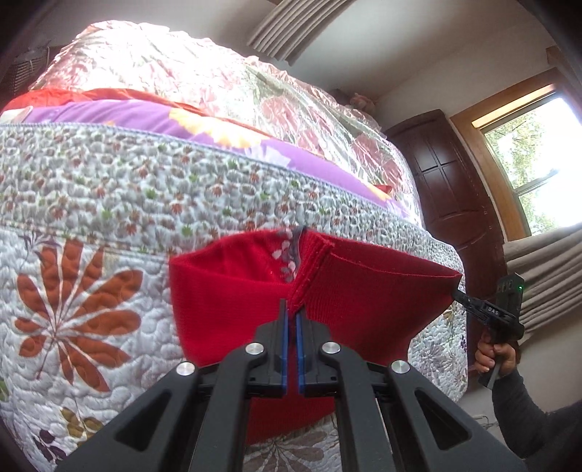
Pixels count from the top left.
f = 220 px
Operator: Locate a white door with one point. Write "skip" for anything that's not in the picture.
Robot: skip
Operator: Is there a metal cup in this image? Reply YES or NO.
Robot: NO
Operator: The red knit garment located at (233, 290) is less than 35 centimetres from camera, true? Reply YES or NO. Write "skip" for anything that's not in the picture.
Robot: YES
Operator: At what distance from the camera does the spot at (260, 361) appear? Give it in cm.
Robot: The camera is 7.4 centimetres from the spot at (260, 361).
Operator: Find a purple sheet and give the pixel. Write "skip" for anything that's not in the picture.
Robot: (145, 119)
